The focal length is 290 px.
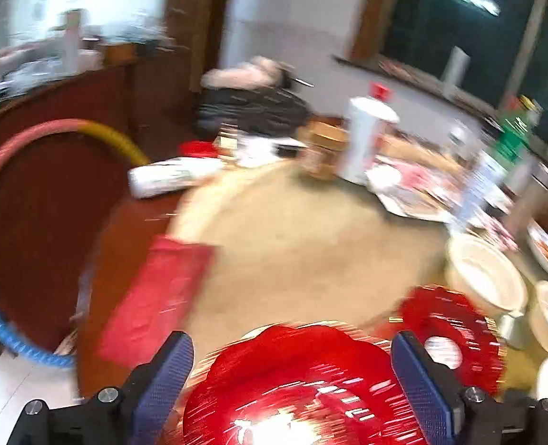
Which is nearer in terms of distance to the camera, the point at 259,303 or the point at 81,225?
the point at 259,303

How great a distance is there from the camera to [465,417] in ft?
0.178

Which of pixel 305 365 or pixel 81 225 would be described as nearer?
pixel 305 365

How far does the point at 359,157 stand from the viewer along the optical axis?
501 mm

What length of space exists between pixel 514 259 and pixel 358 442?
21.37 inches

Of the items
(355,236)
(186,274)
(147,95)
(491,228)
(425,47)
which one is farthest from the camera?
(425,47)

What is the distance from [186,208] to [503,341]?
0.522m

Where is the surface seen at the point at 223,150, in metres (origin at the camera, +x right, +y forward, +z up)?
(-0.094, 0.532, 0.135)

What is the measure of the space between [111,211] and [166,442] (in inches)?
45.43

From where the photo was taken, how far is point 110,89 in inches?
37.29

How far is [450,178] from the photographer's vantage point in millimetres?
703

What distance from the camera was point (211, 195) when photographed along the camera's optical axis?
481 mm

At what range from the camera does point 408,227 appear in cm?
49.6

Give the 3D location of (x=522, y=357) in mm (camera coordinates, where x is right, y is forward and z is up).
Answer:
(364, 278, -186)

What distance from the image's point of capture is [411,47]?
4.445ft

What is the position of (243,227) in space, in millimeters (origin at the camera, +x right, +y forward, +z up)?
(-43, 421, -6)

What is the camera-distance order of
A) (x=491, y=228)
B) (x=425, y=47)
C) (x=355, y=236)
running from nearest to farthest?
(x=355, y=236) → (x=491, y=228) → (x=425, y=47)

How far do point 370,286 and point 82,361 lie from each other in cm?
36.9

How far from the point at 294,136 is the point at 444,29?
1407mm

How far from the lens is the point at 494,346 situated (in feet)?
0.834

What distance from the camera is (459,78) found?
4.260 ft

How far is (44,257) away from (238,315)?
3.107 ft

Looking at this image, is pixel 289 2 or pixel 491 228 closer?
pixel 491 228
